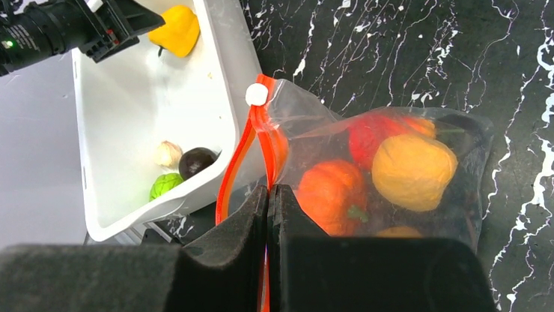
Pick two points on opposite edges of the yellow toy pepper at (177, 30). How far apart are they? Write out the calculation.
Physical span ≈ 8.2 cm
Edge pixels: (165, 48), (191, 11)
Span in pixels = √((191 − 165)² + (48 − 11)²) = 45 px
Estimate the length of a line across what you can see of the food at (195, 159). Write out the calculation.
Physical span ≈ 5.8 cm
Edge pixels: (179, 170), (211, 150)
Span in pixels = √((211 − 179)² + (170 − 150)²) = 38 px
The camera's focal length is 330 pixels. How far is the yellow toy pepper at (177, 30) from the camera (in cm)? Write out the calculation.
Depth = focal length × physical span / span in pixels = 330 × 8.2 / 45 = 60.1 cm
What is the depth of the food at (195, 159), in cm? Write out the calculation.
Depth = focal length × physical span / span in pixels = 330 × 5.8 / 38 = 50.4 cm
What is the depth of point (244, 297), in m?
0.075
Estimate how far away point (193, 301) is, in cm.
4.6
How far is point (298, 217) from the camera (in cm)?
10.1
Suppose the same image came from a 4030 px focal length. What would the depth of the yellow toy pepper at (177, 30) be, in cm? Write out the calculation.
Depth = focal length × physical span / span in pixels = 4030 × 8.2 / 45 = 734.4 cm
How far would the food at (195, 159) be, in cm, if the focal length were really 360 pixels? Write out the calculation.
Depth = focal length × physical span / span in pixels = 360 × 5.8 / 38 = 54.9 cm
